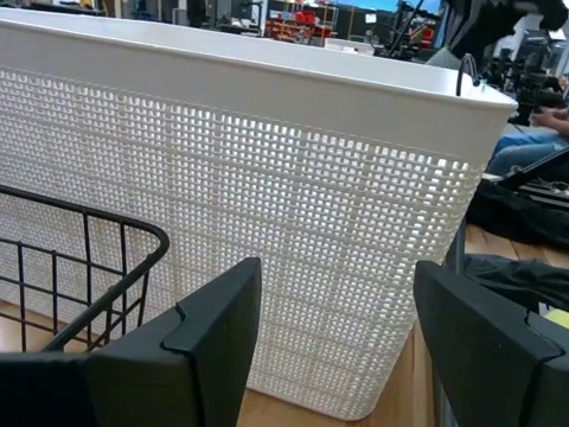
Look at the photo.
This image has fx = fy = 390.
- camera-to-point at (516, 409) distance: 6 cm
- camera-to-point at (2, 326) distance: 30 cm
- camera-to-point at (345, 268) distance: 20 cm
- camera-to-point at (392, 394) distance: 28 cm
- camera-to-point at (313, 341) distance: 23 cm
